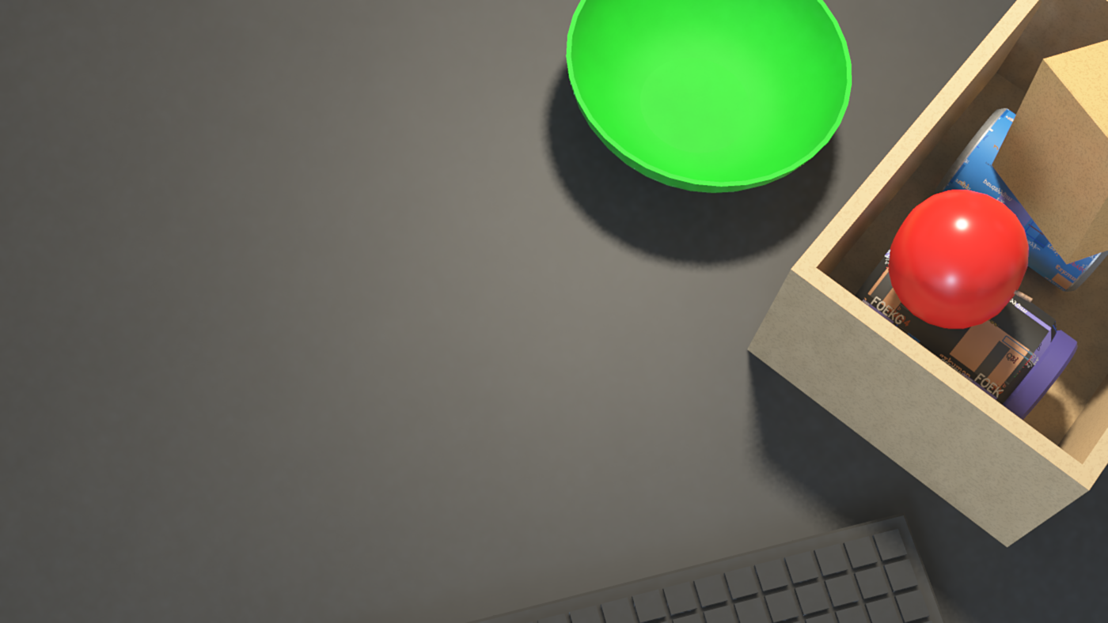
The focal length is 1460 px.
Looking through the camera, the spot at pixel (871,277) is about 35 inches away.
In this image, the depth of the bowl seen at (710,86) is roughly 40 inches.
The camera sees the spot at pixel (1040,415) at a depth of 37 inches.
